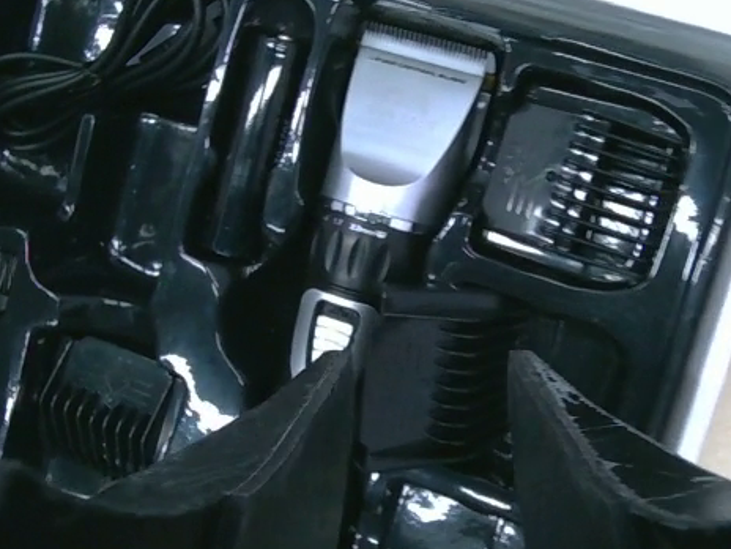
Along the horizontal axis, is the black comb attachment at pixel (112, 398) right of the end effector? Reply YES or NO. NO
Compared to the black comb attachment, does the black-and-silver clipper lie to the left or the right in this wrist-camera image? Right
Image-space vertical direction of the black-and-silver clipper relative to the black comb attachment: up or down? Up
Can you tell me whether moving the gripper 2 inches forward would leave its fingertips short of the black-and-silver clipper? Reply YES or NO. YES
